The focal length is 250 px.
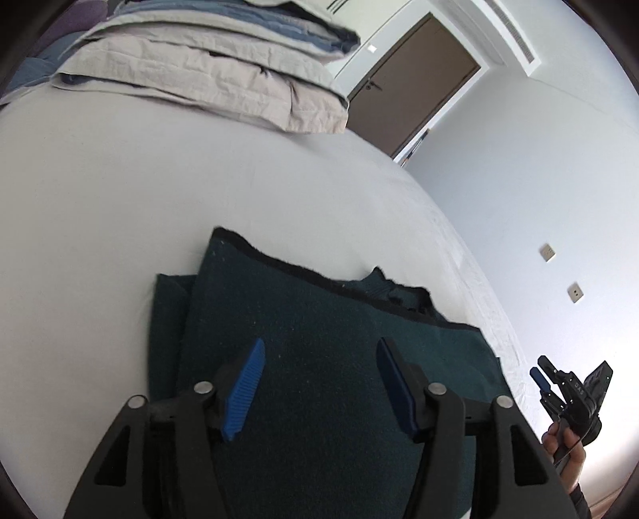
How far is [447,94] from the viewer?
1948 millimetres

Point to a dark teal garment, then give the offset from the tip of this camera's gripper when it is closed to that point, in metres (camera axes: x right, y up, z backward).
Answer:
(303, 339), offset (-0.011, -0.008, -0.033)

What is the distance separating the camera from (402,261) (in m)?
0.382

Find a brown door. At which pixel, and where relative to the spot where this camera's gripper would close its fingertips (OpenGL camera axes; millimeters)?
(411, 80), offset (1004, 2185, -1763)

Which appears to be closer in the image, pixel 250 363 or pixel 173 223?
pixel 250 363

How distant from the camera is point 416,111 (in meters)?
2.167

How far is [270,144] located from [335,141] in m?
0.420

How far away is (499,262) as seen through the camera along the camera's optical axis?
4.330ft

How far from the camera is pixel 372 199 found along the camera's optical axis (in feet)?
1.631

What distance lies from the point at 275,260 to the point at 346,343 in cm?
8.5

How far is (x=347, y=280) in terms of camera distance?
0.257m

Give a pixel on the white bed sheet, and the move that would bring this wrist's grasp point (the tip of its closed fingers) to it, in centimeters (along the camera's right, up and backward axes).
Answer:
(119, 191), offset (-17.3, 10.8, -1.8)

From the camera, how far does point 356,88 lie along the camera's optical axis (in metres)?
2.011

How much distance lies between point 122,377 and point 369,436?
0.155 meters

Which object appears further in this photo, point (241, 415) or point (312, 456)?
point (312, 456)

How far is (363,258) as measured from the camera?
1.016 feet

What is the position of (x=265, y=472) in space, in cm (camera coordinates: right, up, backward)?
(-2.7, -9.8, -9.2)

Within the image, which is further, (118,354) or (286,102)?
(286,102)

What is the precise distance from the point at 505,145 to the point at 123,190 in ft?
7.707

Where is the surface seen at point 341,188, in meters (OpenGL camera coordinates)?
(0.039, 0.163, -0.429)
